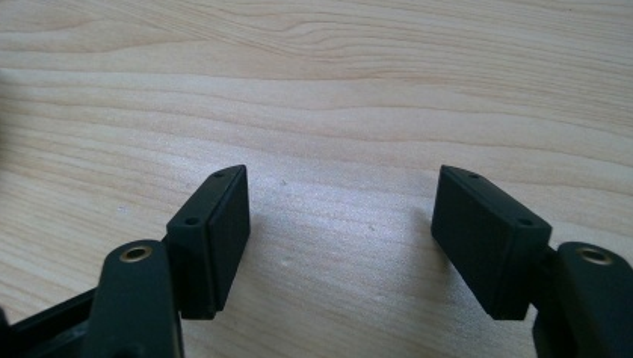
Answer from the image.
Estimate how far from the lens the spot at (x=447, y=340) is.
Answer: 9.3cm.
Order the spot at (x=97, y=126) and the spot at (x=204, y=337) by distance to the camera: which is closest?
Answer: The spot at (x=204, y=337).
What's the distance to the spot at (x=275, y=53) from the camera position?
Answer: 14.8cm.
